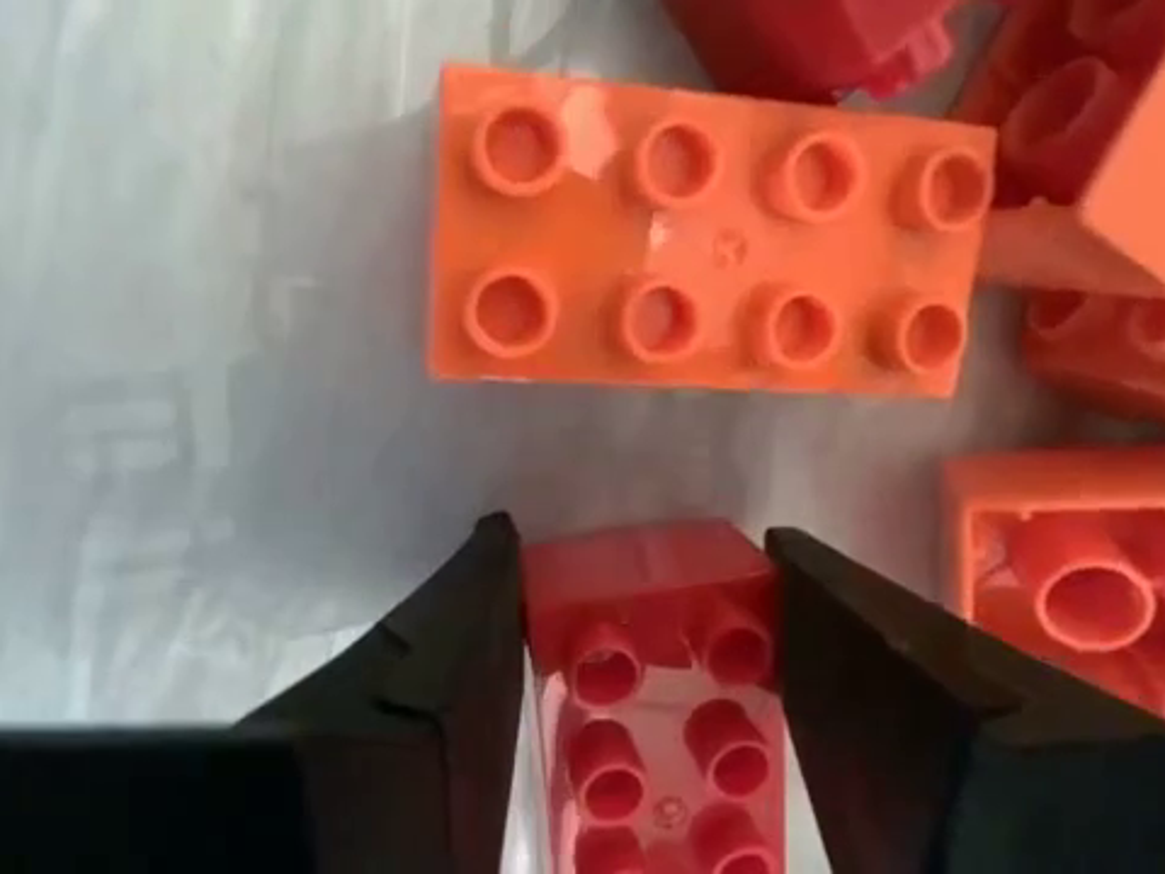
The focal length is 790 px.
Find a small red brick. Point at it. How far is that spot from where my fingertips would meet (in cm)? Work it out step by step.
Where the fingertips would meet: pixel (628, 569), depth ≈ 10.9 cm
Small red brick: pixel (654, 707), depth ≈ 9.2 cm
Forward = object depth - fingertip depth = 9.2 - 10.9 = -1.7 cm
Right of the fingertips ≈ 0.1 cm
Down from the fingertips ≈ 1.3 cm
Straight-line distance = sqrt(forward^2 + right^2 + down^2) = sqrt((-1.7)^2 + 0.1^2 + 1.3^2) = 2.1 cm
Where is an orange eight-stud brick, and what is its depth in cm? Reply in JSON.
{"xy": [714, 231], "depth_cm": 7.7}
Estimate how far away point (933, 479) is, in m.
0.113
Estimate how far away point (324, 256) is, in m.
0.091
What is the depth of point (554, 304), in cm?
7.3
